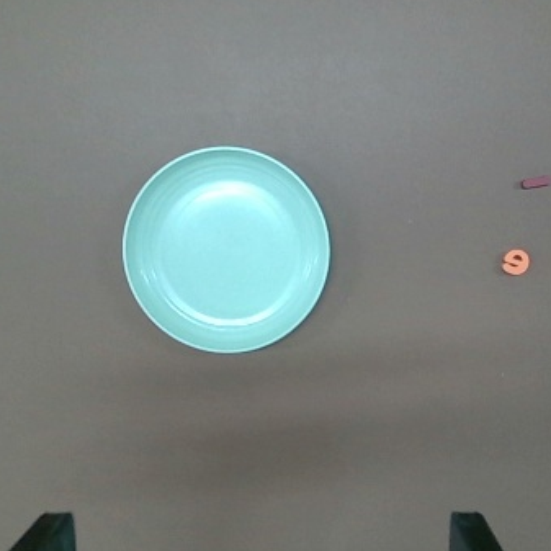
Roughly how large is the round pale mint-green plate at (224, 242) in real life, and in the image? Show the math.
True size ~ 19.7 cm
Edge pixels: (123, 250), (329, 250)
Size in pixels = 329 - 123 = 206 px
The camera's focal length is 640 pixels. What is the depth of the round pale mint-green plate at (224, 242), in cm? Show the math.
Depth = focal length * true size / size in pixels = 640 * 19.7 / 206 = 61.2 cm
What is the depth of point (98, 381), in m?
0.645
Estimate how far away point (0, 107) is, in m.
0.606
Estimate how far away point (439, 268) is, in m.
0.637
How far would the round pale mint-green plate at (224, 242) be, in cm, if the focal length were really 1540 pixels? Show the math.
Depth = focal length * true size / size in pixels = 1540 * 19.7 / 206 = 147.3 cm
